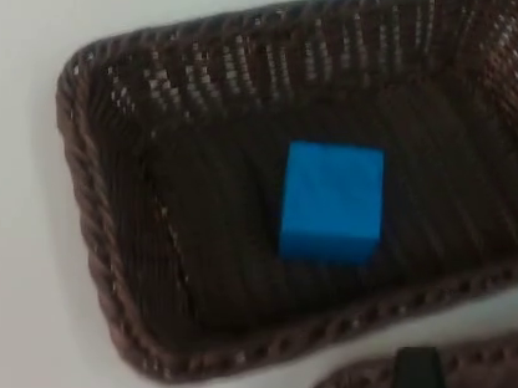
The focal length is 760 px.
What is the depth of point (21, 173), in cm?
43.7
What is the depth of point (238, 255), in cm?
41.7
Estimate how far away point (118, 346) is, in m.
0.34
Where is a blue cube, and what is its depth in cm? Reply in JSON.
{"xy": [334, 180], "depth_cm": 38.7}
